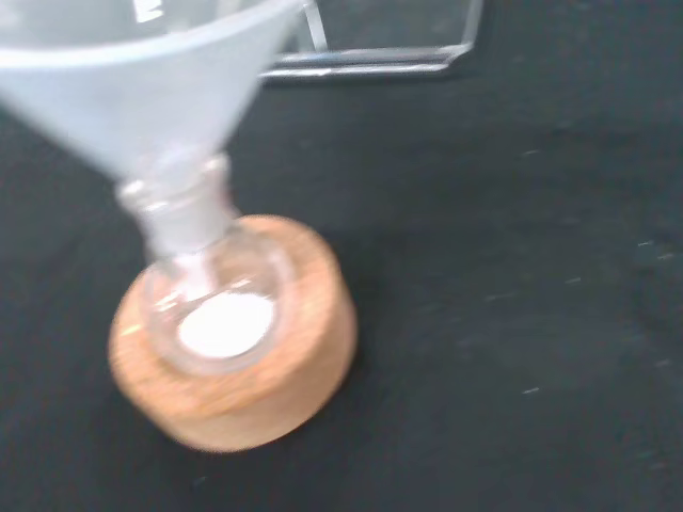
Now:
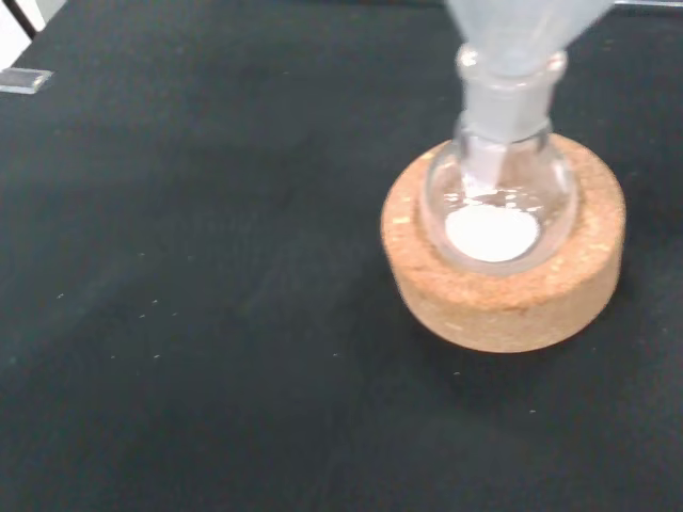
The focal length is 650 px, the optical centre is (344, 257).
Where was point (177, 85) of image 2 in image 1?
out of view
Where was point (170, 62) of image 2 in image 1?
out of view
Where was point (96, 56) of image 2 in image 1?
out of view
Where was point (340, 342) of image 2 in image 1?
[94, 462]
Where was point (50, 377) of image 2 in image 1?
out of view
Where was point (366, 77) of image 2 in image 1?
hidden
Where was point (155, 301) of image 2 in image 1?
out of view
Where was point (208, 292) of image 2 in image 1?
out of view
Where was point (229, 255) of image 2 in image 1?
out of view
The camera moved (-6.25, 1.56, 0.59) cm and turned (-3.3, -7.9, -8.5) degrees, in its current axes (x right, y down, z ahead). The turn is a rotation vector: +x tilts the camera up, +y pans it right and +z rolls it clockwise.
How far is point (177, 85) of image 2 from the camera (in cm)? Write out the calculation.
In image 1: out of view, so can't triangulate
Depth ≈ 36.1 cm
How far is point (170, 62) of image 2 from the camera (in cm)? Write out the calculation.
In image 1: out of view, so can't triangulate
Depth ≈ 37.7 cm
